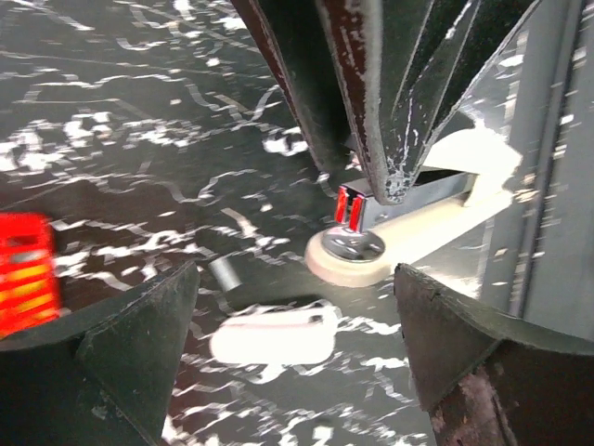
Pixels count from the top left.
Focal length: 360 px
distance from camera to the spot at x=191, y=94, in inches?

12.8

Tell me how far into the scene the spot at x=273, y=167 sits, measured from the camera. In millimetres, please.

325

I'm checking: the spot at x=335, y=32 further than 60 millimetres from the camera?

yes

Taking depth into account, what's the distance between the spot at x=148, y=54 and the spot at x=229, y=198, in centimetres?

14.9

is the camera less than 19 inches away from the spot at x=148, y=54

yes

